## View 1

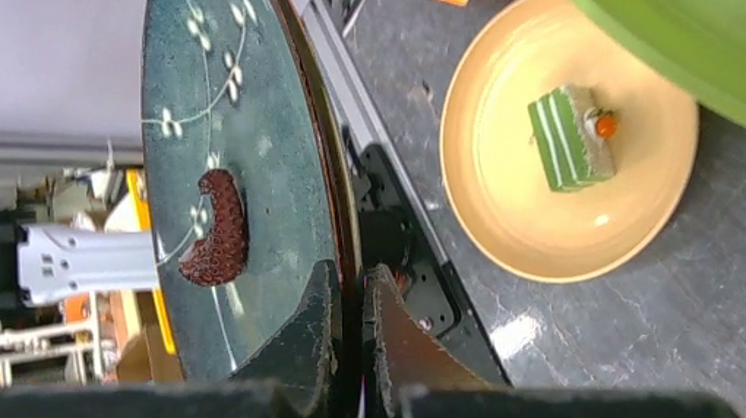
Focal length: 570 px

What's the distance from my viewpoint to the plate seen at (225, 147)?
Looking through the camera, the plate seen at (225, 147) is about 21.8 cm away.
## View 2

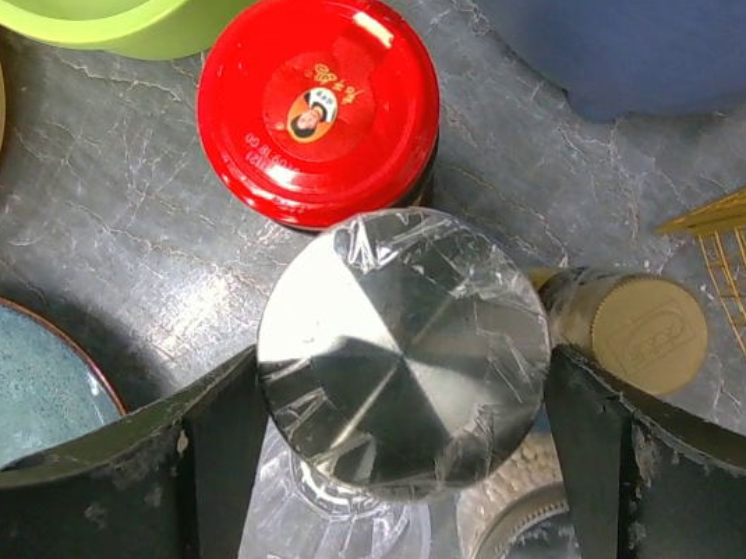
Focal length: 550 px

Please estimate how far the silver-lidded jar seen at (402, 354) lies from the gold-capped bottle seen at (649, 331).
Going straight from the silver-lidded jar seen at (402, 354) to the gold-capped bottle seen at (649, 331) covers 5.8 cm.
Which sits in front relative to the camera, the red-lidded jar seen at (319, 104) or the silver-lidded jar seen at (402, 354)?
Checking the red-lidded jar seen at (319, 104) against the silver-lidded jar seen at (402, 354), the one with less depth is the silver-lidded jar.
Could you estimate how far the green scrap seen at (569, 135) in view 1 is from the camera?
The green scrap seen at (569, 135) in view 1 lies at roughly 36.8 cm from the camera.
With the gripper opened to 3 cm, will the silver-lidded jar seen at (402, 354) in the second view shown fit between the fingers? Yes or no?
no
